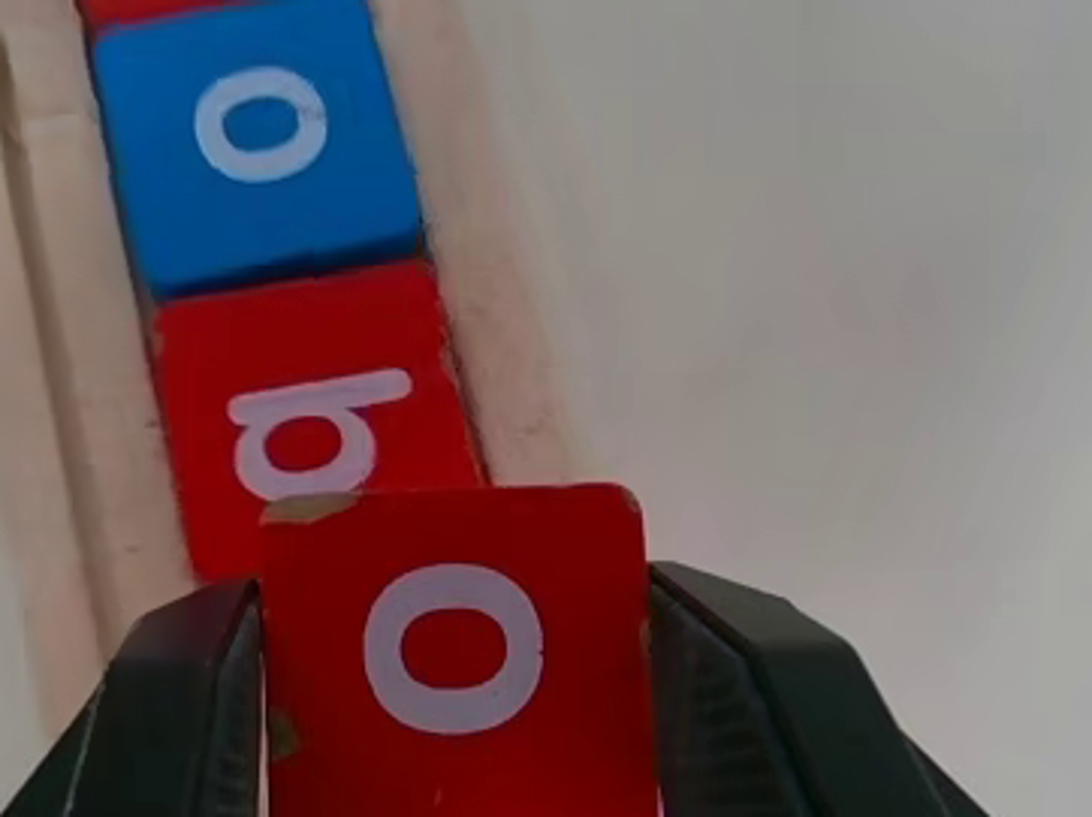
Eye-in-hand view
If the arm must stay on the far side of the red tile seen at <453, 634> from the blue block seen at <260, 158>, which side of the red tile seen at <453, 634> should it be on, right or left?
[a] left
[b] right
[b] right
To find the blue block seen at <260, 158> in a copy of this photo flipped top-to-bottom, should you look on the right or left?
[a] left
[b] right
[a] left
